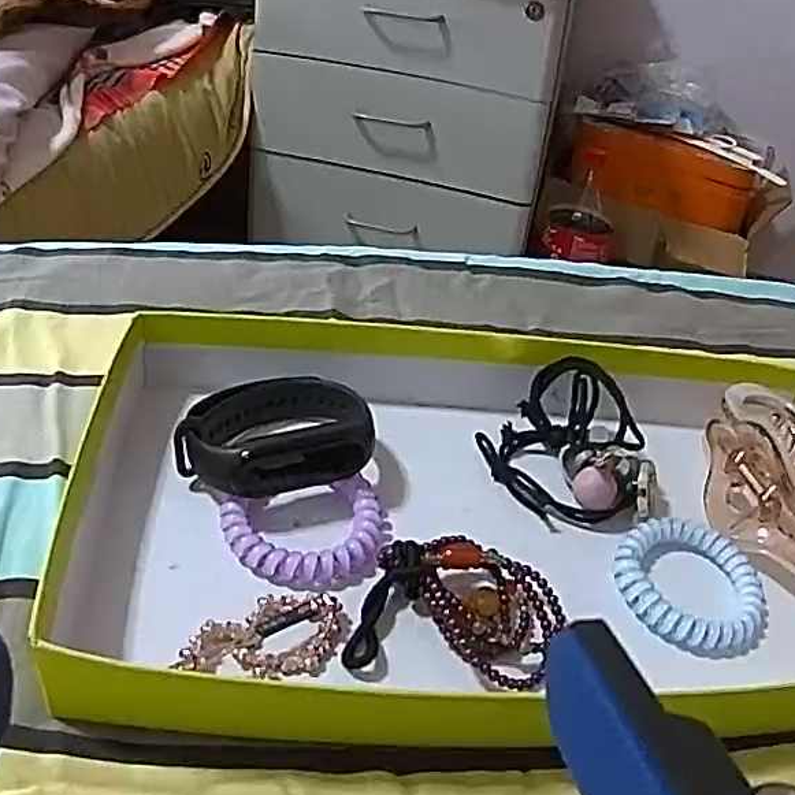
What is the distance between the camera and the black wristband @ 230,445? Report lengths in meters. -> 0.260 meters
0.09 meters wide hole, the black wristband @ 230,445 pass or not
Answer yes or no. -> Yes
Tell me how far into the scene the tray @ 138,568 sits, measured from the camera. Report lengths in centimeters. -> 25.1 centimeters
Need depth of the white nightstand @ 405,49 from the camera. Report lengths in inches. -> 37.4 inches
